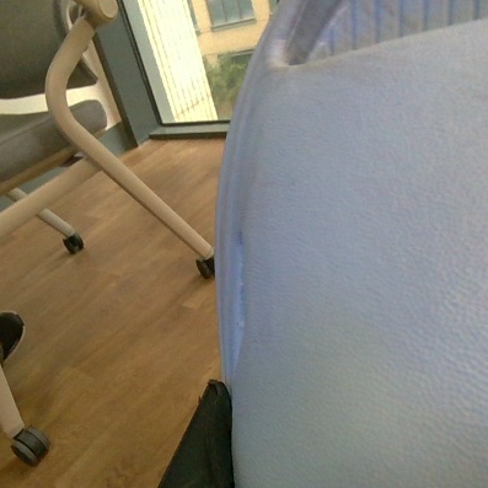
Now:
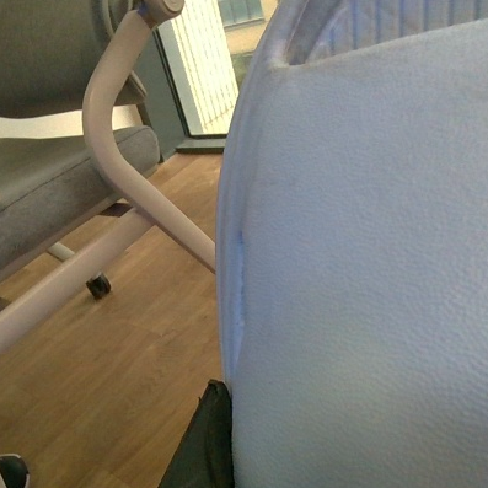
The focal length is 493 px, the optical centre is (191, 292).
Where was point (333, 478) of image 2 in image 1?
moved
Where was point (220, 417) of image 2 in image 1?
on the gripper
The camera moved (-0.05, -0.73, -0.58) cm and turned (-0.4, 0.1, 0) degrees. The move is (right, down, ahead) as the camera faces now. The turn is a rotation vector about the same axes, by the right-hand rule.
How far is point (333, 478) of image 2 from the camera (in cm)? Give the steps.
In image 1: it moved, so can't triangulate
Depth by eye: about 6.6 cm
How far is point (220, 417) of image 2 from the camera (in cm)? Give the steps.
In image 1: it moves with the camera, so can't triangulate
Depth by eye: about 7.8 cm
